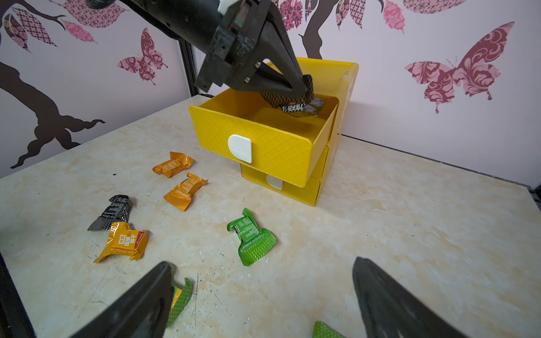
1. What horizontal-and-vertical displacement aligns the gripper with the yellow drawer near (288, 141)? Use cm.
2.6 centimetres right / 1.2 centimetres up
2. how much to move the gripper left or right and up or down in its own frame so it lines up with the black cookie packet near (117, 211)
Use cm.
29.5 centimetres left / 16.3 centimetres down
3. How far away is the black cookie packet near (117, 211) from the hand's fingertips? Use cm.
40.9 centimetres
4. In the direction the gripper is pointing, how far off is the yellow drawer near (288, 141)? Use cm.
14.0 centimetres
